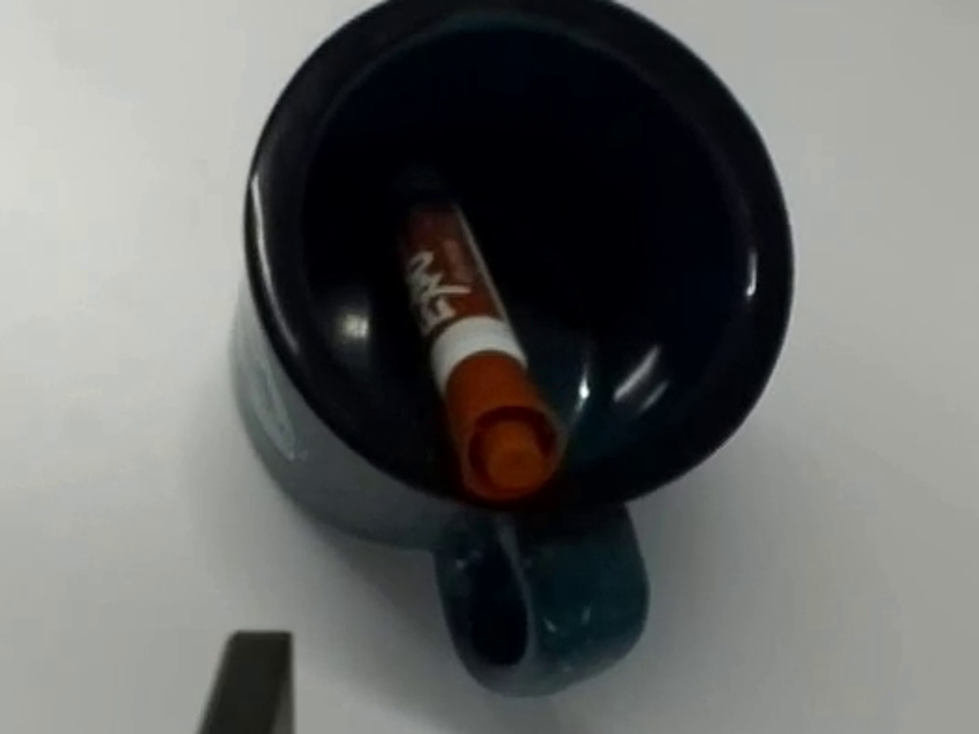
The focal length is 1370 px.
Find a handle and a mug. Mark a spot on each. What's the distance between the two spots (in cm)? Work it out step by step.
Handle: at (541, 573), depth: about 26.2 cm
Mug: at (500, 81), depth: about 27.7 cm
Gap across the image: about 9.9 cm
Depth gap = 27.7 - 26.2 = 1.5 cm
Distance = sqrt(gap across the image^2 + depth gap^2) = sqrt(9.9^2 + 1.5^2) = 10.0 cm
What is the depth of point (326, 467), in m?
0.275
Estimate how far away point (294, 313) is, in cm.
24.3
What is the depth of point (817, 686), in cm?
35.7
